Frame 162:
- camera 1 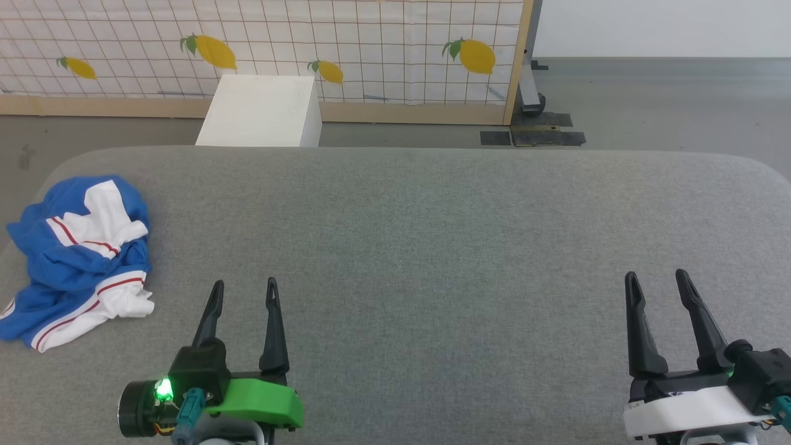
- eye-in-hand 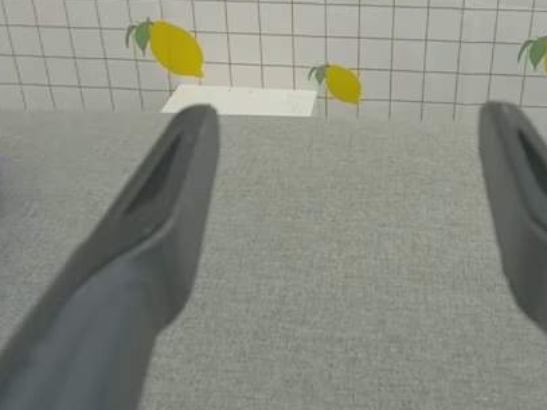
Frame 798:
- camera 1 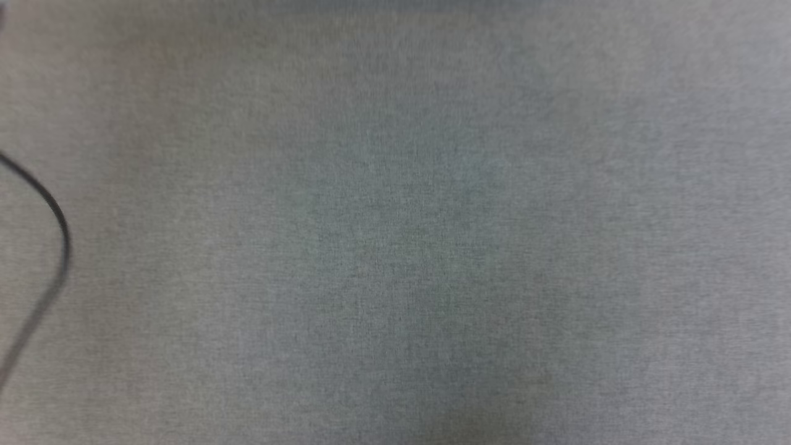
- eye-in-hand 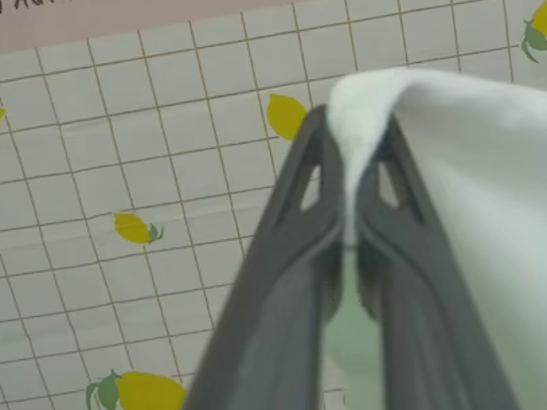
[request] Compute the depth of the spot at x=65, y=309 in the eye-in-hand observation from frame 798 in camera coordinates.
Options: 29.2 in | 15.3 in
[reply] 29.2 in
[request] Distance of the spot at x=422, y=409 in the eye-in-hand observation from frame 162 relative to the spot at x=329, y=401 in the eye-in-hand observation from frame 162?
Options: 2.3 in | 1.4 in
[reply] 1.4 in
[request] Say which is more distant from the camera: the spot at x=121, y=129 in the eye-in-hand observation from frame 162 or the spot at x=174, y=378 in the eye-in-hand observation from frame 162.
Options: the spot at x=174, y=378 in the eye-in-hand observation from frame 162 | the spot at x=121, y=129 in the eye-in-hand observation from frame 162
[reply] the spot at x=121, y=129 in the eye-in-hand observation from frame 162
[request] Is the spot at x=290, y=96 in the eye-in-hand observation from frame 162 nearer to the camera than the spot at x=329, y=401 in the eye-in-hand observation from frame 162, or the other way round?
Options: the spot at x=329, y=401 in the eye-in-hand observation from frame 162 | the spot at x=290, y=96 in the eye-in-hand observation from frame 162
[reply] the spot at x=329, y=401 in the eye-in-hand observation from frame 162
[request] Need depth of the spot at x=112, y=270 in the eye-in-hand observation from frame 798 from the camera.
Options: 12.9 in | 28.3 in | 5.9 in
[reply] 28.3 in
